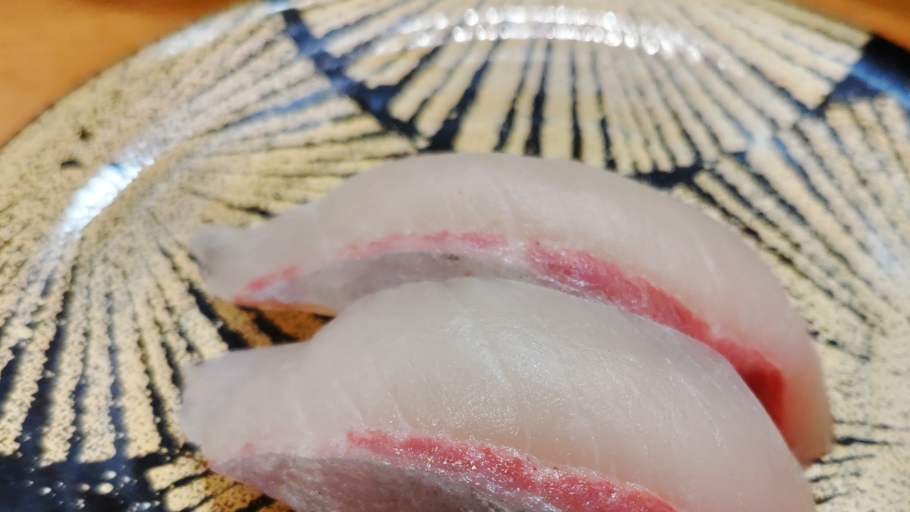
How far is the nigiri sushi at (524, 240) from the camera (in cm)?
12.3
